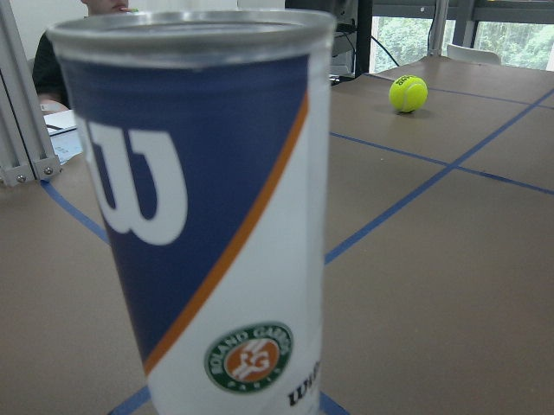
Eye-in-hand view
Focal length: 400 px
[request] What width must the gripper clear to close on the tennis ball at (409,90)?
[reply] 0.067 metres
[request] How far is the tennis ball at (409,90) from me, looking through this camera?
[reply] 0.721 metres
